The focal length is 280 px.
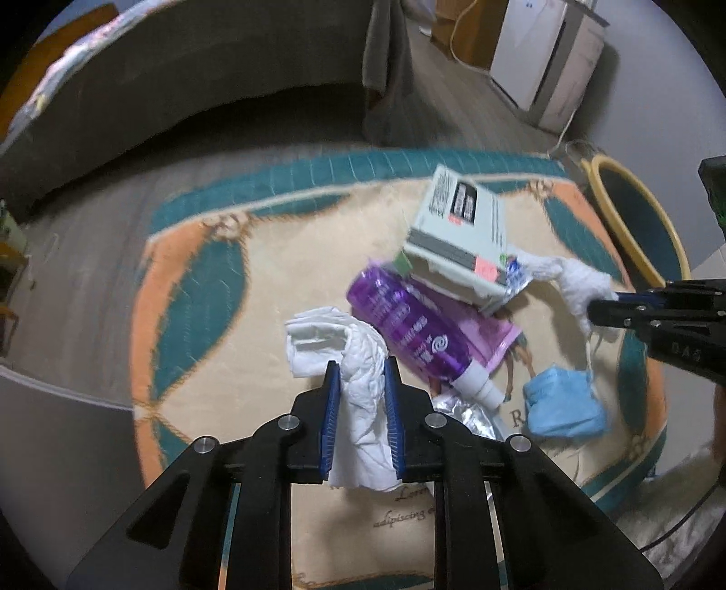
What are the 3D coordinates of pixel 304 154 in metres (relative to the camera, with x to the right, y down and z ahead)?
(-0.143, -0.352, 0.603)

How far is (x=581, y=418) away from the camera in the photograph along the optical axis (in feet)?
0.448

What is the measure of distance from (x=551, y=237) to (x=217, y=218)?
0.323 metres

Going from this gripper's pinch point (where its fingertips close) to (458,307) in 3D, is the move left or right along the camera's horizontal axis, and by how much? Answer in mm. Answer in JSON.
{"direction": "right", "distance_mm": 63}

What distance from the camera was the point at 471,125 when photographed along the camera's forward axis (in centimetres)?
70.9

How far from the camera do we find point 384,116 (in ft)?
1.918

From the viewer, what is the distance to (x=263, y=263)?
21.1 centimetres

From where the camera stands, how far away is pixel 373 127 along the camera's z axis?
605 mm

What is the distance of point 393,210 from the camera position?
0.234m

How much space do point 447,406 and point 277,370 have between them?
0.116 m

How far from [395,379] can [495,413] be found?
4.65 inches

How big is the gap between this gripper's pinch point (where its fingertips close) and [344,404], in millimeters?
23

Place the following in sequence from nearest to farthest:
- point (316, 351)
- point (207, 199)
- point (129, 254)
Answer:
point (316, 351) < point (207, 199) < point (129, 254)

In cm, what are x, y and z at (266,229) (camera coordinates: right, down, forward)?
(-8.2, -5.9, 22.0)

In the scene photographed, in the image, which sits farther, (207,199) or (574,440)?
(207,199)

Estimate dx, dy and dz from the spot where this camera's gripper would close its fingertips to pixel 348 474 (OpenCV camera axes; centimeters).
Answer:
(-0.7, 4.2, -2.5)

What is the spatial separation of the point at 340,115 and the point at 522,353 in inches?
30.96

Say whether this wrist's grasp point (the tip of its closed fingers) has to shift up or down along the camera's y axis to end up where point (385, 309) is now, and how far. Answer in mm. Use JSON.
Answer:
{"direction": "up", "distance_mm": 29}

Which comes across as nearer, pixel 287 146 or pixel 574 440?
pixel 574 440

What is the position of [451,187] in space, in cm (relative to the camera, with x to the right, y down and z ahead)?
(7.3, -9.3, 21.1)

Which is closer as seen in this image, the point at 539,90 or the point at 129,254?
the point at 129,254

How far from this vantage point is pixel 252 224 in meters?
0.220

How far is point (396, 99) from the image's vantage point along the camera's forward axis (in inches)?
21.60

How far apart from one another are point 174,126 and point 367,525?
45.63 inches

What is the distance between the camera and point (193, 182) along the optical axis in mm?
567

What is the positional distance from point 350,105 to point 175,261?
2.543ft

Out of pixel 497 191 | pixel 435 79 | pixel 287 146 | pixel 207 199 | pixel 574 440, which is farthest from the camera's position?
pixel 435 79
